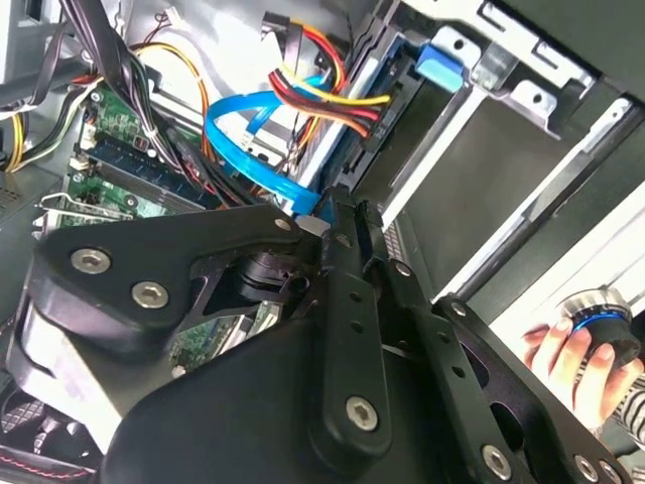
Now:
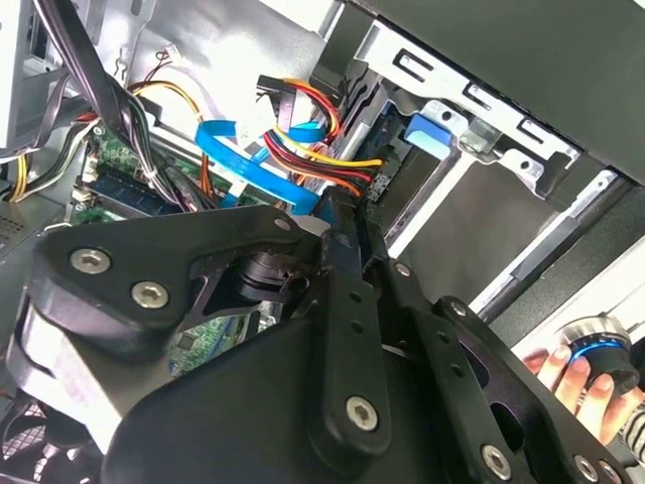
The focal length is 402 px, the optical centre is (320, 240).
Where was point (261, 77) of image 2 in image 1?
[267, 13]
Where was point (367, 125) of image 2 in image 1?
[376, 61]
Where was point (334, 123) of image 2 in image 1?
[339, 76]
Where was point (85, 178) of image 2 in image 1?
[83, 145]
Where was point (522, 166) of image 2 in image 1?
[534, 100]
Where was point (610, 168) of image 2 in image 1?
[625, 96]
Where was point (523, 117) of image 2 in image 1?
[538, 39]
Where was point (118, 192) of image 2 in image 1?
[117, 159]
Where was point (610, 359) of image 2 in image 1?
[611, 329]
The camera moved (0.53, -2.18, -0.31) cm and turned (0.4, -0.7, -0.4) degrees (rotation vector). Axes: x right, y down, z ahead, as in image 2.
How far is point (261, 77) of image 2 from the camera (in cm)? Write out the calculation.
Match in image 1: (267, 13)
Lens distortion: small
Without the rotation = (267, 13) rotated by (-0.4, 0.7, 0.4) degrees = (274, 17)
Parallax in y = 17 - 77 = -60 px
Pixels from centre = 17 - 240 = -223 px
Depth = (focal length × move down - pixels from centre × move ahead) / parallax = (402 × (-2.18) - (-223) × (-0.31)) / (-60) = (-876.36 - 69.13) / (-60) = -945.49 / (-60) = 15.8 cm
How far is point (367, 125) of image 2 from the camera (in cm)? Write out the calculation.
Match in image 1: (376, 61)
Lens distortion: small
Without the rotation = (376, 61) rotated by (-0.4, 0.7, 0.4) degrees = (382, 64)
Parallax in y = 64 - 125 = -61 px
Pixels from centre = 64 - 240 = -176 px
Depth = (focal length × move down - pixels from centre × move ahead) / parallax = (402 × (-2.18) - (-176) × (-0.31)) / (-61) = (-876.36 - 54.56) / (-61) = -930.92 / (-61) = 15.3 cm
